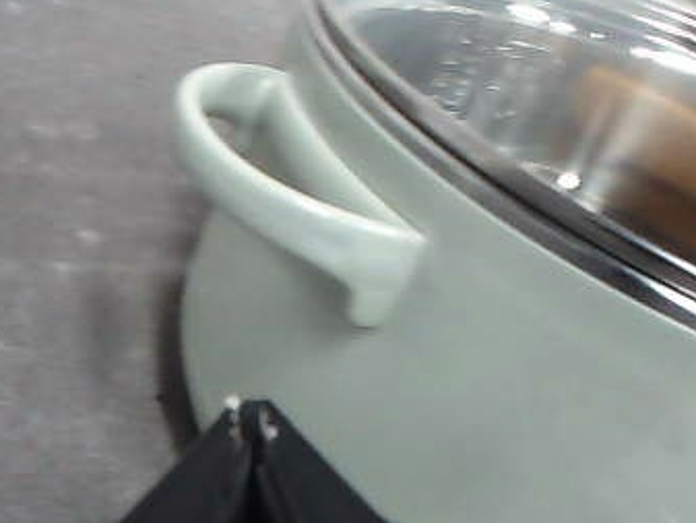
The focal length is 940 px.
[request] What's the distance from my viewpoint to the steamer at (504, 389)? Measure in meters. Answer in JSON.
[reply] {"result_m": 0.189}
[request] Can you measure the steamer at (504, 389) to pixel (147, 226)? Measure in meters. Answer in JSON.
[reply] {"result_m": 0.222}
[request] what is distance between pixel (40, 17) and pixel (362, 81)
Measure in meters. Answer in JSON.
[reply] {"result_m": 0.352}
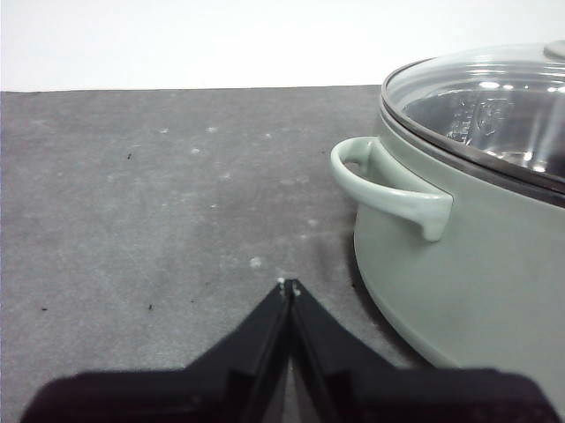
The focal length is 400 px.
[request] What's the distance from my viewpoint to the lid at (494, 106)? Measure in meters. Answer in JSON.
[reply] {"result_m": 0.317}
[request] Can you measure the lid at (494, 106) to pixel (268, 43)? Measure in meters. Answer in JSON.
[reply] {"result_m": 0.470}
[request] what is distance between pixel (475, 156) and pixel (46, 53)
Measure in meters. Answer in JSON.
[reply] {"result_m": 0.721}
